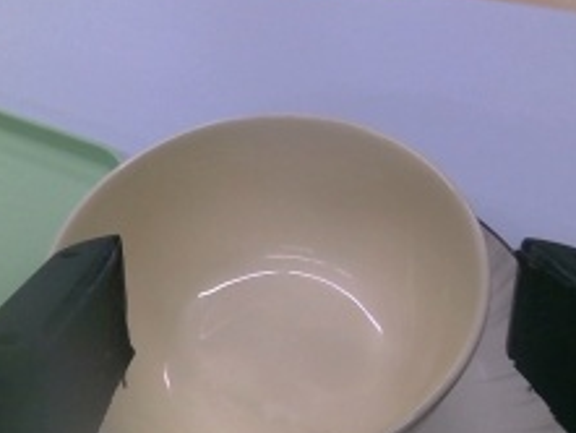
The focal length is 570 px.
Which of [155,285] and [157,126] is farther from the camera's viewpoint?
[157,126]

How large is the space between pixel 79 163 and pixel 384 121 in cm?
15.7

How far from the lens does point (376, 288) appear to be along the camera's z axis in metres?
0.190

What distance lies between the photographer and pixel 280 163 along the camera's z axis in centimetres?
19.1

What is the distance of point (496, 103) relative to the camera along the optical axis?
11.70 inches

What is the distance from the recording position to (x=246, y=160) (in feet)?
0.625

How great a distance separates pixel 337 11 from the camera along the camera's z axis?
0.364 meters

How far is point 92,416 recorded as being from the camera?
82mm

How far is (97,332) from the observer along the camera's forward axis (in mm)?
84

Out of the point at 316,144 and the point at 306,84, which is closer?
the point at 316,144

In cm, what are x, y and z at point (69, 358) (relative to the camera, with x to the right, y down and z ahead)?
(-2.9, 1.9, 7.4)

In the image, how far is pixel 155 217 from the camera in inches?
7.27

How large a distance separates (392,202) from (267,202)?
43 millimetres

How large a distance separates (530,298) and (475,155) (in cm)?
19.4

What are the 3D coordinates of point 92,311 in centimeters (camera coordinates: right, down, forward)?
(-2.9, 1.4, 8.2)

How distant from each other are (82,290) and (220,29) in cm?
30.8

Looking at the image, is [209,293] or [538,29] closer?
[209,293]

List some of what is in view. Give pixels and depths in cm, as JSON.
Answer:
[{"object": "bowl", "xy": [290, 298], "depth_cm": 19.7}]
